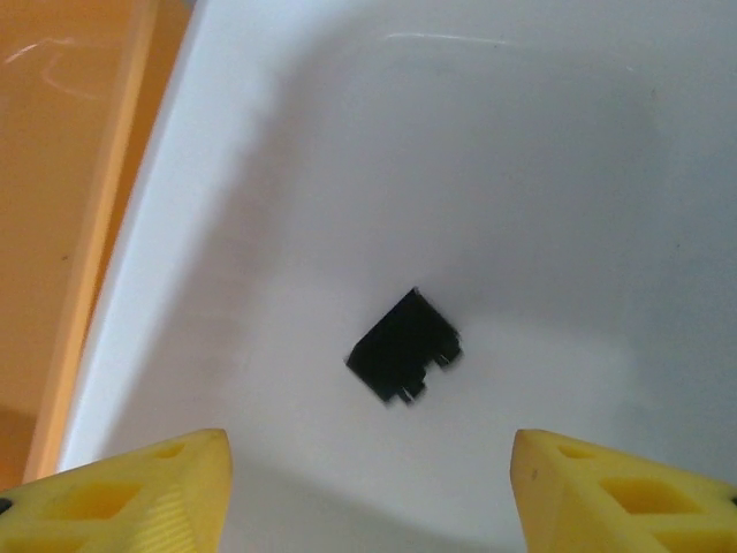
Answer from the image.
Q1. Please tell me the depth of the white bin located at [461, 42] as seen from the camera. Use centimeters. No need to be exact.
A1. 17 cm

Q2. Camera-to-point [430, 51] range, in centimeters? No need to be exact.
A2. 17 cm

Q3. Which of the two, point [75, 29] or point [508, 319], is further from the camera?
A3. point [75, 29]

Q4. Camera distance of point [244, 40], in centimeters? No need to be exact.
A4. 14 cm

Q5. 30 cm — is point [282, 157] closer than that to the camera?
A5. yes

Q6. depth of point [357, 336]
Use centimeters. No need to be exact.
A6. 17 cm

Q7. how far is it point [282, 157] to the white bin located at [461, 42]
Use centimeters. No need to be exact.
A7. 8 cm

